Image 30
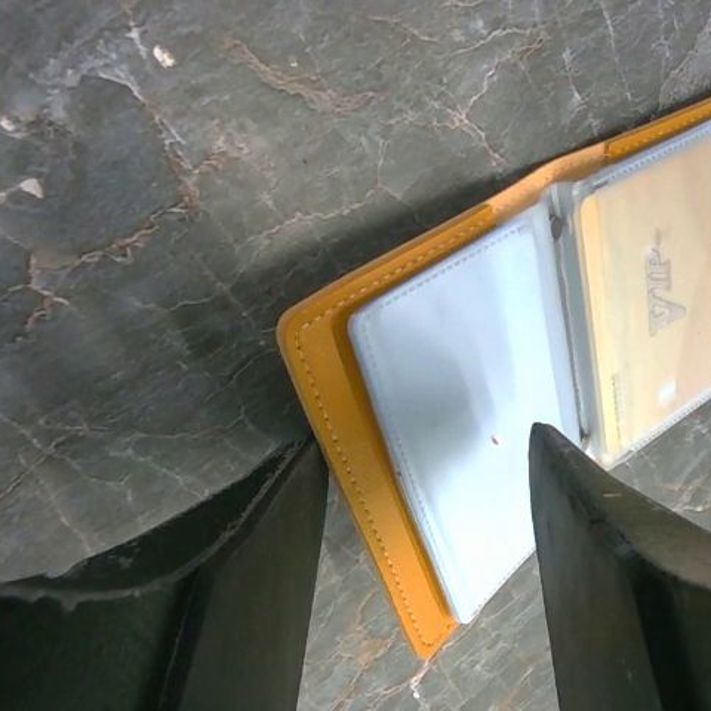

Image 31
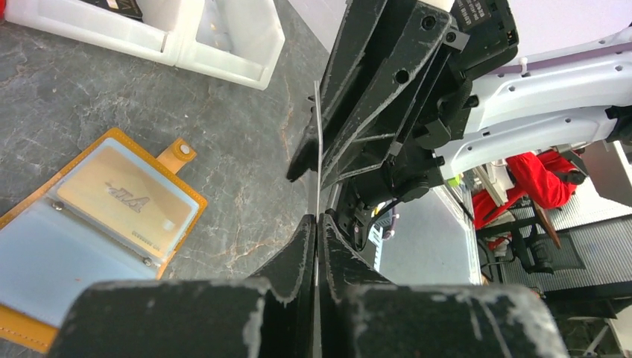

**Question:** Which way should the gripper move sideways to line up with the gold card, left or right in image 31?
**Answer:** Left.

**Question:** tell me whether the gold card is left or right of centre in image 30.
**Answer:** Right.

